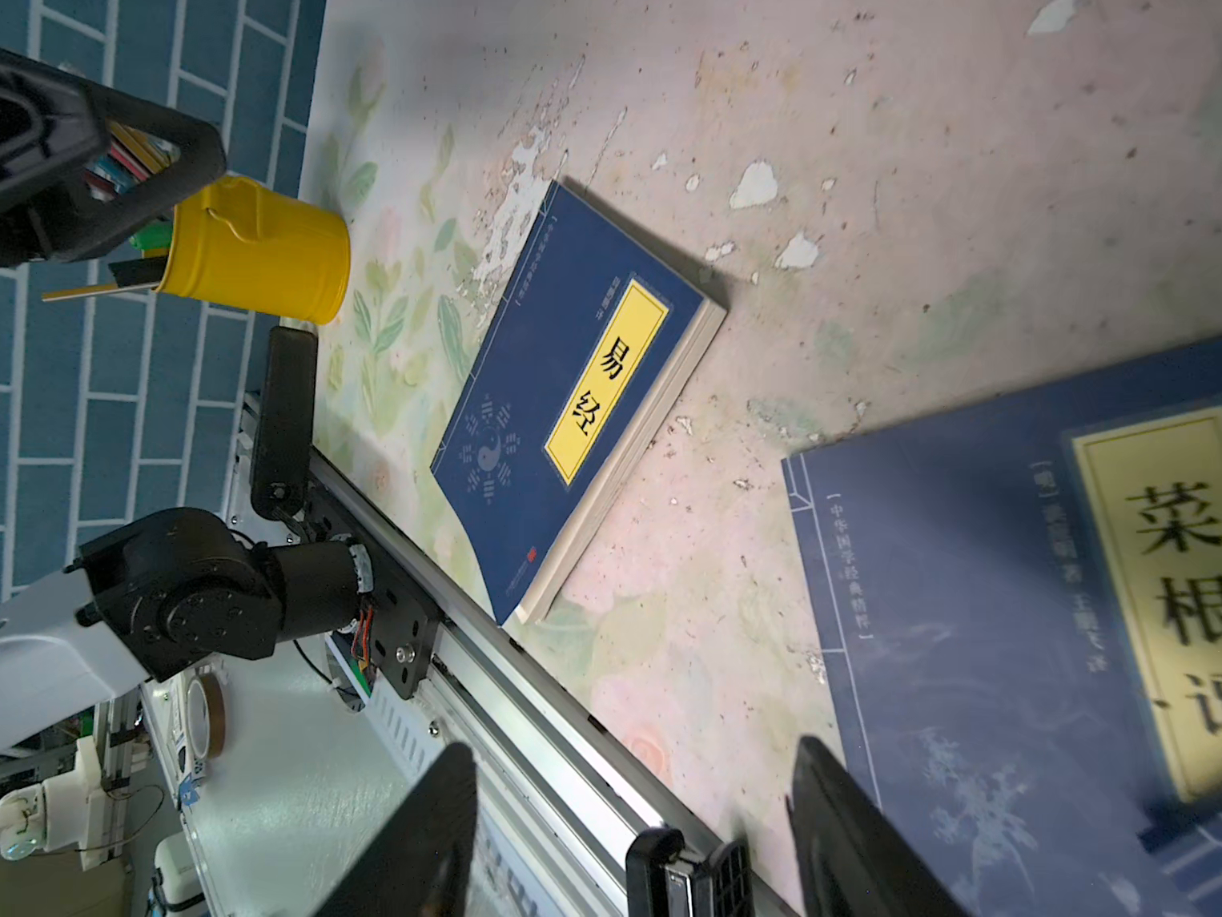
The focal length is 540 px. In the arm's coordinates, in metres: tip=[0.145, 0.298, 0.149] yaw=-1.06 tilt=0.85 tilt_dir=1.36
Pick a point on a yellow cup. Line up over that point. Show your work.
Yellow cup: pixel (259, 255)
Where the gripper would land: (852, 623)
Offset right in the picture ≈ -0.393 m
Offset up in the picture ≈ 0.207 m
Picture right, in the arm's axes = (cos(yaw), sin(yaw)) = (cos(-1.06), sin(-1.06)) = (0.489, -0.872)
Picture up, in the arm's axes = (-sin(yaw), cos(yaw)) = (0.872, 0.489)
Move = offset right · picture right + offset up · picture up = -0.393 · (0.489, -0.872) + 0.207 · (0.872, 0.489) = (-0.012, 0.444) m
Goal = tip + move = (0.145, 0.298) + (-0.012, 0.444) = (0.133, 0.742) m
Length of the move = √((-0.012)² + 0.444²) = 0.444 m
Lined up before the move (within 0.02 m)? 0.444 ≥ 0.02, so no
